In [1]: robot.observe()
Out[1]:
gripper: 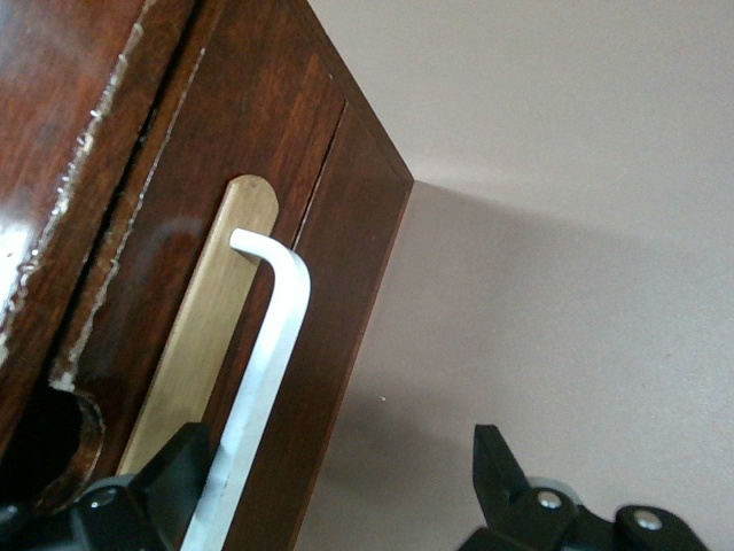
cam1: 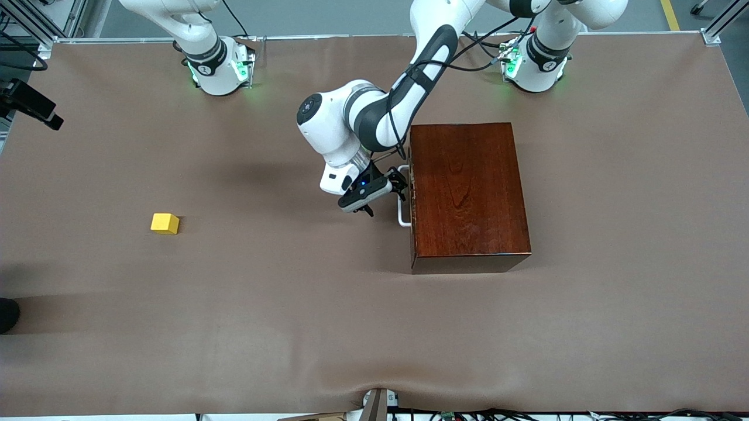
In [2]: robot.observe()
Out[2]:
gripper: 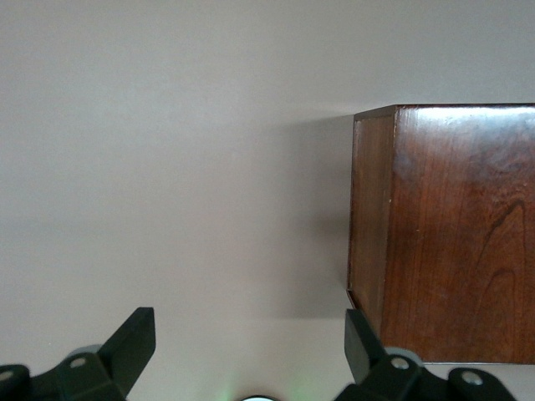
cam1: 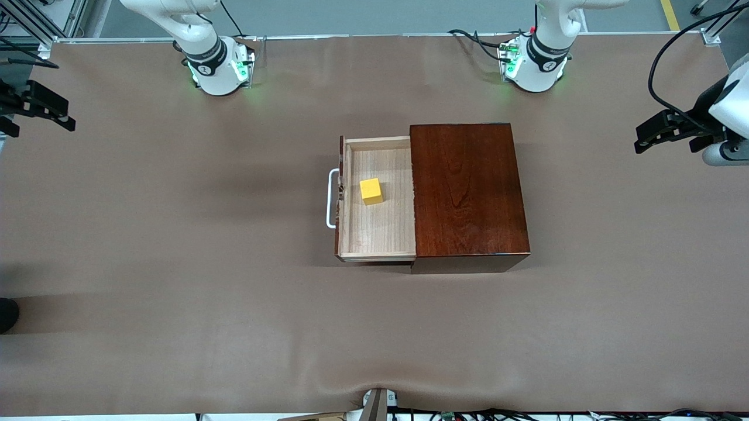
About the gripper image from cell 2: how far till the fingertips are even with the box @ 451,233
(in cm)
~24.3 centimeters

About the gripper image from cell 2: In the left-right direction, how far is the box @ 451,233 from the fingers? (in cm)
23.9 centimeters to the right

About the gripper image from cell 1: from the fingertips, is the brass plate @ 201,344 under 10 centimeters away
yes

